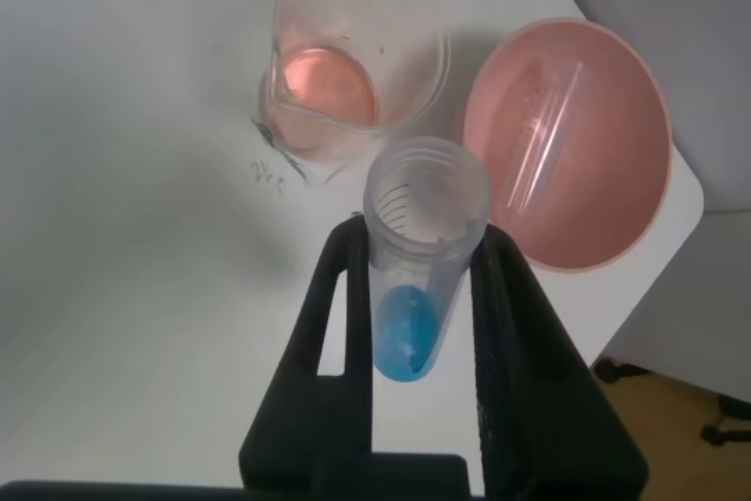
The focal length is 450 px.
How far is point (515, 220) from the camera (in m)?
0.324
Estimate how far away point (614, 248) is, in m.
0.283
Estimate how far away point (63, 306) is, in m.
0.253
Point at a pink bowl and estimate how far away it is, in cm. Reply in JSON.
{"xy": [593, 216], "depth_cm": 31.3}
